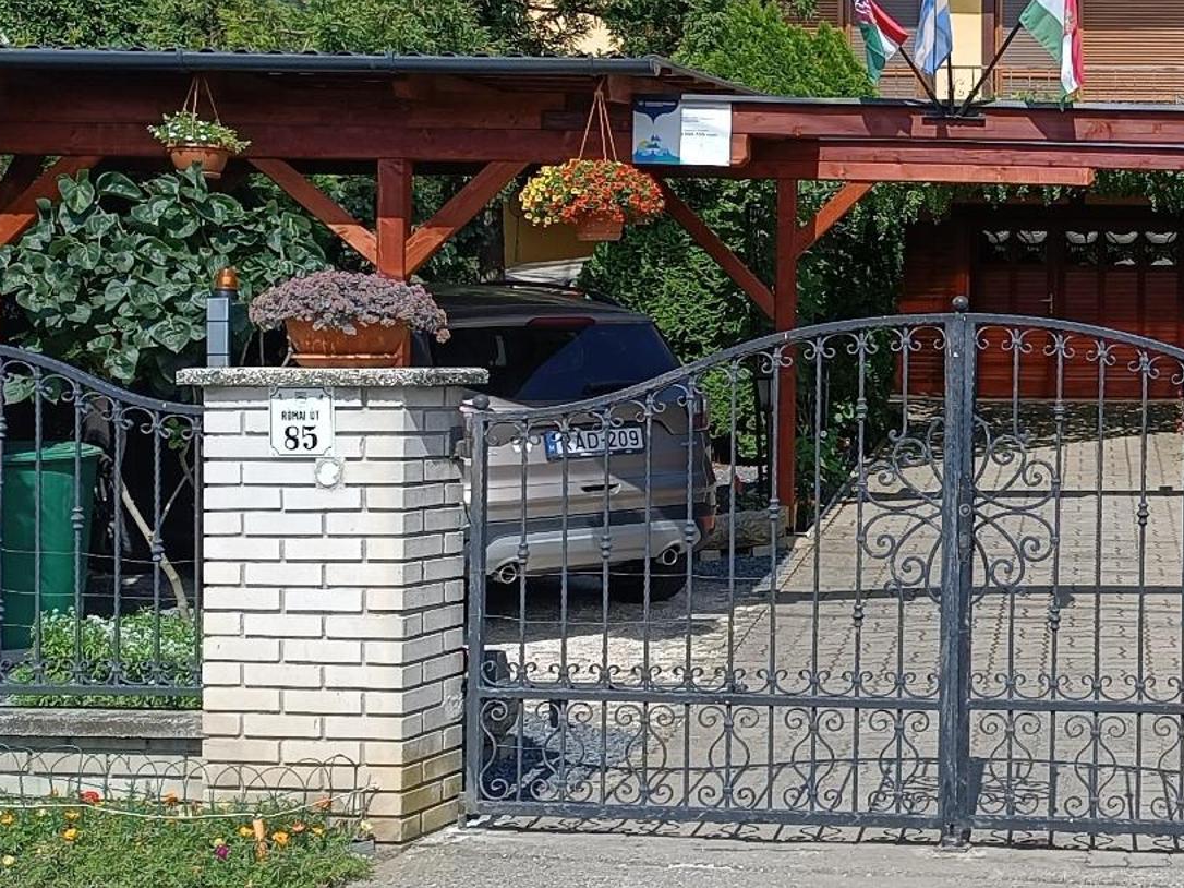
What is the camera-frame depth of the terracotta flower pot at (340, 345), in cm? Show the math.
Edge pixels: (287, 342), (410, 347)
Real span across the line of sight ≈ 38.6 cm
Apparent span = √((410 − 287)² + (347 − 342)²) = 123 px
Focal length ≈ 1890 px
Distance from the camera = focal length × real span / apparent span = 1890 × 38.6 / 123 = 593.1 cm
